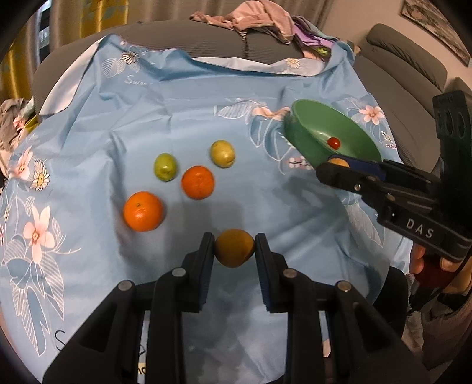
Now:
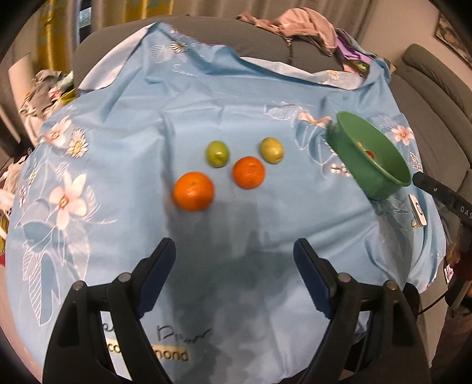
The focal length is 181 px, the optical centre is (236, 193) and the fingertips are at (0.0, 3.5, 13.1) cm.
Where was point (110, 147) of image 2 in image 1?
[68, 175]
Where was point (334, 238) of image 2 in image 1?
[300, 236]
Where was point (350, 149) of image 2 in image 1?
[308, 140]
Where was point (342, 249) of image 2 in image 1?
[310, 246]
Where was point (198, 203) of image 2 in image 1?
[148, 222]
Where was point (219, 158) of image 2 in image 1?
[166, 172]
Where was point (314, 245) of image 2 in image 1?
[278, 246]
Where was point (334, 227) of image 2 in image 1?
[298, 226]
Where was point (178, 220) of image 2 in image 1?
[132, 242]
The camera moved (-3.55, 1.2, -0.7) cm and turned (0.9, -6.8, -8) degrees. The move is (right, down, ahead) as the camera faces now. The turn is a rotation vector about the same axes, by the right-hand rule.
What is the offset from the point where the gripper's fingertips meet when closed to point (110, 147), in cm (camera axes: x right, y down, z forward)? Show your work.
Same point in image 1: (68, 175)
Lens distortion: too large to triangulate
Estimated depth: about 22.3 cm
Right of the camera: about -19.5 cm
Down from the camera: about -7.0 cm
Offset = (right, down, depth) - fingertips = (-19.5, -7.0, 22.3) - (0.0, 3.5, 13.1) = (-19.5, -10.5, 9.2) cm
Between the fingers? no
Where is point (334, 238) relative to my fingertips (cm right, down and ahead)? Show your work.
Same point in image 1: (300, 236)
Lens distortion: too large to triangulate
Estimated depth: about 19.4 cm
Right of the camera: about 12.0 cm
Down from the camera: about 5.6 cm
Offset = (right, down, depth) - fingertips = (12.0, 5.6, 19.4) - (0.0, 3.5, 13.1) = (12.0, 2.1, 6.3) cm
Between the fingers? no
